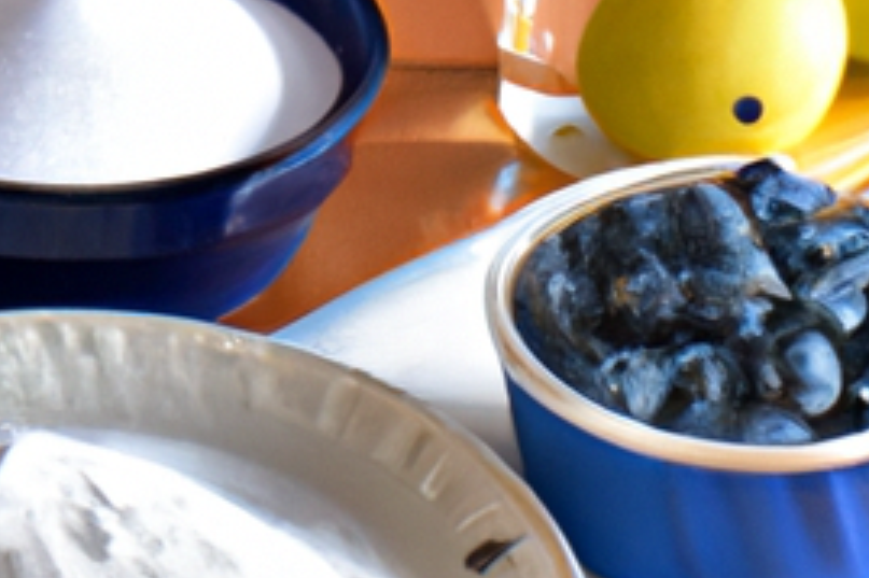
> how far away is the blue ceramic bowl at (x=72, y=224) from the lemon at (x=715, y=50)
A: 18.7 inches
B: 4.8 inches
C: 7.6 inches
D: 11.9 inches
C
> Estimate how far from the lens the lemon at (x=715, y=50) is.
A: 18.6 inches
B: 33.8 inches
B
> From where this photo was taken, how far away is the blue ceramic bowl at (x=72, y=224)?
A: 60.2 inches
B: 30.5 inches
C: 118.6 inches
B
